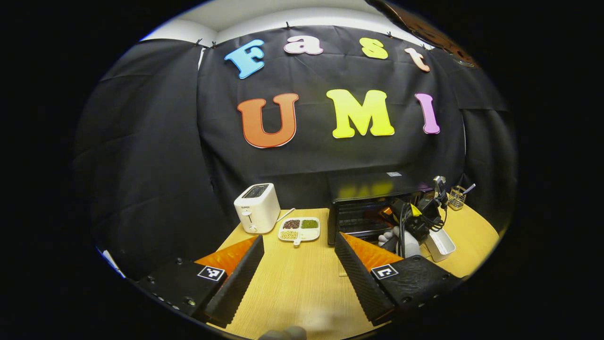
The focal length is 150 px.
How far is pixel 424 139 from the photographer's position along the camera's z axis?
628 millimetres

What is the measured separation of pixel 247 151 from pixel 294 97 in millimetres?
385

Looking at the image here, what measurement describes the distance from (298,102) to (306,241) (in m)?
0.675

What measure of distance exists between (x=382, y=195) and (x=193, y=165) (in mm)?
786

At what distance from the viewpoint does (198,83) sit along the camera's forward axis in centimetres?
57.0

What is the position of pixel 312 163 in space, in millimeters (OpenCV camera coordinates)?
(60, -48, 714)

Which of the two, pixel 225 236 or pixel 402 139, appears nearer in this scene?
pixel 402 139

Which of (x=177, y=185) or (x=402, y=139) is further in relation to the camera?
(x=402, y=139)

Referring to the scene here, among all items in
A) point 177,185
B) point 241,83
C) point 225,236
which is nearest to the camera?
point 177,185

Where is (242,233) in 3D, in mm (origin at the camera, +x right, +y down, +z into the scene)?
(-227, 275, 519)

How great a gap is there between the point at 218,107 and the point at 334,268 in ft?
3.013

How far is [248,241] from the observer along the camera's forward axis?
0.125 m

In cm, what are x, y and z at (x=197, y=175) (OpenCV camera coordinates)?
(-50.8, 1.6, 62.0)

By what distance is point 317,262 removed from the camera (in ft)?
1.181

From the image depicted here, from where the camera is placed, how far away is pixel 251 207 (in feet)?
1.588

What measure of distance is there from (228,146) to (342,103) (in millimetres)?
623

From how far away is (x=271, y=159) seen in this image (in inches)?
28.39

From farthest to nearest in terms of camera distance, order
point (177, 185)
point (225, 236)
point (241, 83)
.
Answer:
point (225, 236) → point (241, 83) → point (177, 185)

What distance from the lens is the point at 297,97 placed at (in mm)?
647

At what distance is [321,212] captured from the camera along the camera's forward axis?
0.659m

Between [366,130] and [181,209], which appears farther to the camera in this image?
[366,130]

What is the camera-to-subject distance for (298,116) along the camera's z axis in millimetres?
672

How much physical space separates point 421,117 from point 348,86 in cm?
47.2
